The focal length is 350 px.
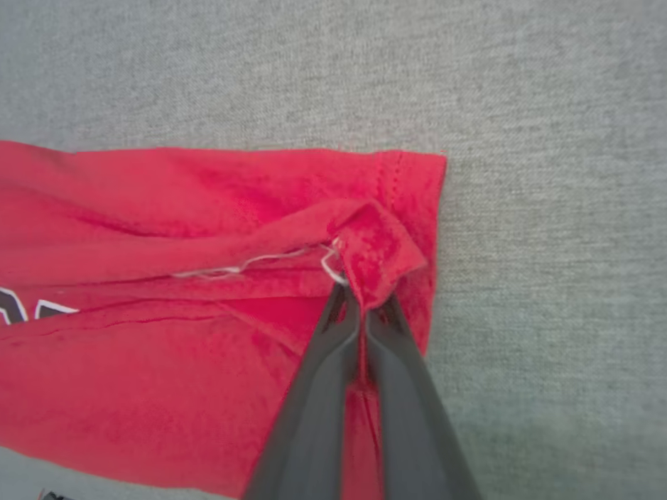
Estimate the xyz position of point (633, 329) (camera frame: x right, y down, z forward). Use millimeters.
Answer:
(78, 21, 85)

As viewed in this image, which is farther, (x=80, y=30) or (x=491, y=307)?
(x=80, y=30)

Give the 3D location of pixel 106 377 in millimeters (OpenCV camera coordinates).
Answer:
(-93, 52, 144)

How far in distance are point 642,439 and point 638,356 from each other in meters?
0.022

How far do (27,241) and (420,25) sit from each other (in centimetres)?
18.1

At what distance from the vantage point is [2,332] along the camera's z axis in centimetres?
16.7

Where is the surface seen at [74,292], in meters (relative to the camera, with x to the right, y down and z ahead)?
(-0.108, 0.018, 0.147)

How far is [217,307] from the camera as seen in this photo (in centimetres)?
12.6

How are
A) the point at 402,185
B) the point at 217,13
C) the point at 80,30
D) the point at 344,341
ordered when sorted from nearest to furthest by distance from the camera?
the point at 344,341
the point at 402,185
the point at 217,13
the point at 80,30

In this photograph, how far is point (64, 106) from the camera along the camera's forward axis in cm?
15.6

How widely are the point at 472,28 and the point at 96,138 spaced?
151 millimetres

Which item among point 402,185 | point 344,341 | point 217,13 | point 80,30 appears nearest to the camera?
point 344,341

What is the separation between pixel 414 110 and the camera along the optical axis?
104 mm

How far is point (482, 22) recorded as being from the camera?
9.8cm

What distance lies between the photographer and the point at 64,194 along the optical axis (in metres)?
0.142

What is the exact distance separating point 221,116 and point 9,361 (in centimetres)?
15.6

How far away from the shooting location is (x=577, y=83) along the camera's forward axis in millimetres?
90

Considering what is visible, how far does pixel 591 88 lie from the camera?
0.089 metres

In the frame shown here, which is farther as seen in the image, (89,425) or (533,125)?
(89,425)

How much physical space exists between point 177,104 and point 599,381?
165 mm

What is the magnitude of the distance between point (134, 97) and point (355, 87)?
0.307 ft

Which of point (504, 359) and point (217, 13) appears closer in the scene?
point (504, 359)

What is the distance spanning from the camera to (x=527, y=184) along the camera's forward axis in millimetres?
94
